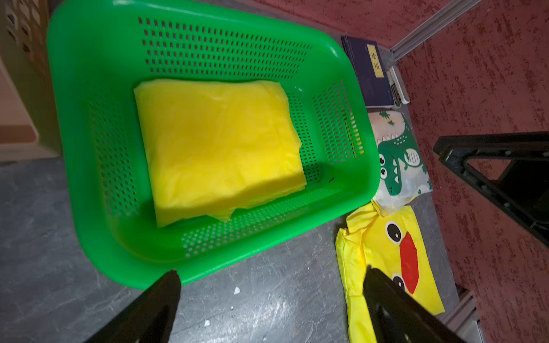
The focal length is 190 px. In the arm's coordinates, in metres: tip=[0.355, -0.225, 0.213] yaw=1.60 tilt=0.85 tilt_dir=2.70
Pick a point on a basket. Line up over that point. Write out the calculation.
Basket: pixel (89, 59)
Where the gripper would land: (224, 254)
Gap right in the picture ~ -0.129 m
Gap up in the picture ~ 0.161 m
Picture right, in the arm's axes = (cos(yaw), sin(yaw)) = (cos(1.60), sin(1.60)) = (-0.029, 1.000)
Picture up, in the arm's axes = (-sin(yaw), cos(yaw)) = (-1.000, -0.029)
Move = gap right * picture right + gap up * picture up = -0.129 * (-0.029, 1.000) + 0.161 * (-1.000, -0.029) = (-0.157, -0.134) m
New position = tip + move = (0.355, -0.225) + (-0.157, -0.134) = (0.198, -0.359) m
Distance to move = sqrt((-0.157)**2 + (-0.134)**2) = 0.206 m
Lined up to begin with (within 0.02 m)? 0.206 >= 0.02, so no
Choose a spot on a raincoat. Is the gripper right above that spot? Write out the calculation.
Raincoat: pixel (216, 145)
Where the gripper would land: (224, 254)
Gap right in the picture ~ -0.001 m
Gap up in the picture ~ 0.126 m
Picture right, in the arm's axes = (cos(yaw), sin(yaw)) = (cos(1.60), sin(1.60)) = (-0.029, 1.000)
Picture up, in the arm's axes = (-sin(yaw), cos(yaw)) = (-1.000, -0.029)
Move = gap right * picture right + gap up * picture up = -0.001 * (-0.029, 1.000) + 0.126 * (-1.000, -0.029) = (-0.126, -0.005) m
New position = tip + move = (0.355, -0.225) + (-0.126, -0.005) = (0.229, -0.230) m
Distance to move = sqrt((-0.126)**2 + (-0.005)**2) = 0.126 m
Lined up (within 0.02 m)? 0.126 >= 0.02, so no
